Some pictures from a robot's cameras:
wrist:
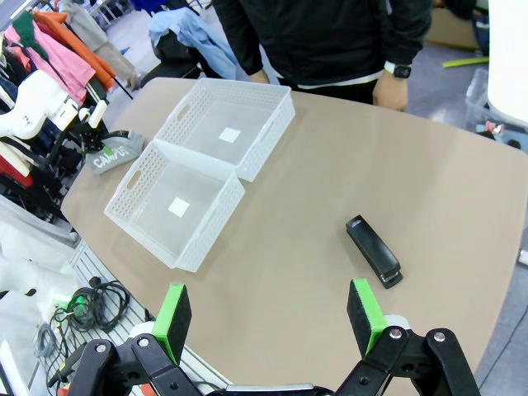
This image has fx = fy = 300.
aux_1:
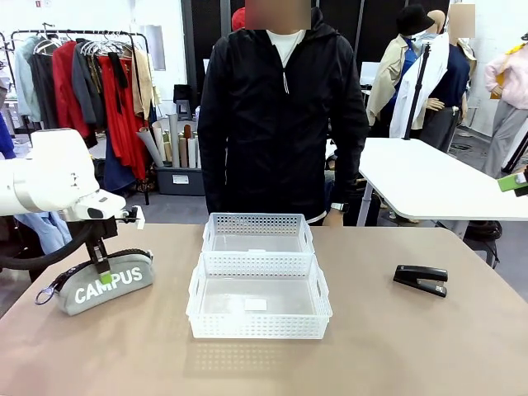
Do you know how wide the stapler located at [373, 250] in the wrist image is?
Around 0.034 m, I'd say.
